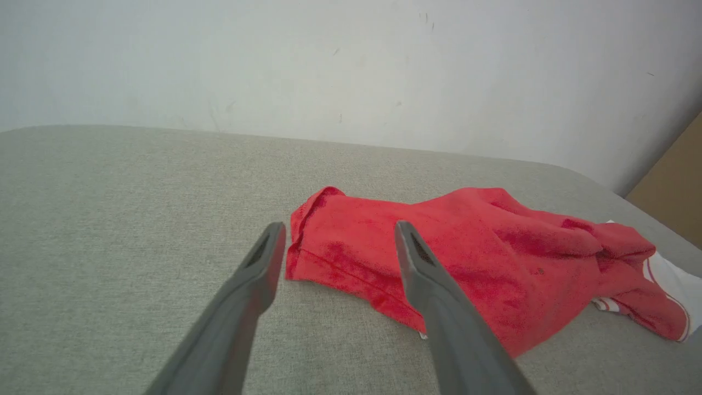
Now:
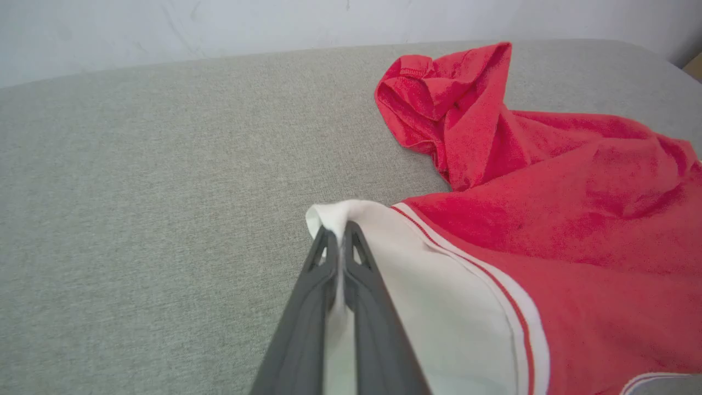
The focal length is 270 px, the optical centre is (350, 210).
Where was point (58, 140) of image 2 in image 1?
[107, 153]
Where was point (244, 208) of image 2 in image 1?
[224, 205]
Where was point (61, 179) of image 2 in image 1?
[101, 173]
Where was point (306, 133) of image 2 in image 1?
[283, 175]
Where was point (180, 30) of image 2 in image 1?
[216, 117]
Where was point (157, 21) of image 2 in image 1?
[202, 109]
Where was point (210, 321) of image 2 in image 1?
[174, 262]
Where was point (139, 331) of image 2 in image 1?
[119, 260]
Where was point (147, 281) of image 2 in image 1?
[138, 233]
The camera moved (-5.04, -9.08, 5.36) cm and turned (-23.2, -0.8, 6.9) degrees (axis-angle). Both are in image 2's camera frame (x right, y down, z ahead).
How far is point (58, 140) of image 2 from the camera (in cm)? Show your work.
Match in image 1: (107, 153)
Lens distortion: too large to triangulate
Depth ≈ 21.6 cm
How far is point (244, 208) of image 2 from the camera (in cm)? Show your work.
Match in image 1: (224, 205)
Lens distortion: small
With the camera's turn undone = (224, 205) rotated by (23.2, 0.8, -6.9) degrees = (212, 106)
Shift in y = 106 - 208 = -102 px
Pixels from centre = 106 - 210 = -104 px
Depth = (focal length × move down - pixels from centre × move ahead) / shift = (270 × (-9.08) - (-104) × 5.36) / (-102) = (-2451.6 - (-557.44)) / (-102) = -1894.16 / (-102) = 18.6 cm
